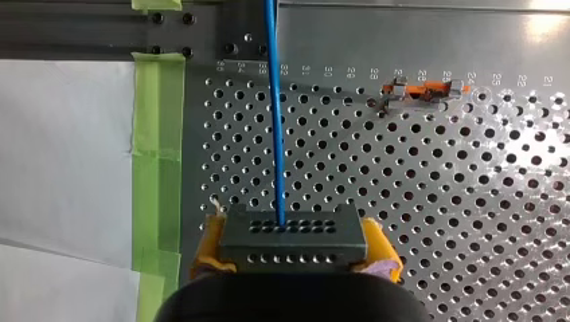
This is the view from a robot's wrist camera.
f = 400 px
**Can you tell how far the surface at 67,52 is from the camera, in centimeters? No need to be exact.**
About 41 centimeters.

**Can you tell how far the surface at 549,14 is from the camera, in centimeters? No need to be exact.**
About 33 centimeters.

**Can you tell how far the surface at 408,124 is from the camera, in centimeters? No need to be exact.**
About 35 centimeters.

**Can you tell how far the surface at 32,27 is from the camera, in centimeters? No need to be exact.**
About 41 centimeters.

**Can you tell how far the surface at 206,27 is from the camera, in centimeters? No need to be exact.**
About 37 centimeters.

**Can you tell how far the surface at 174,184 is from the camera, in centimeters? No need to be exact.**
About 40 centimeters.

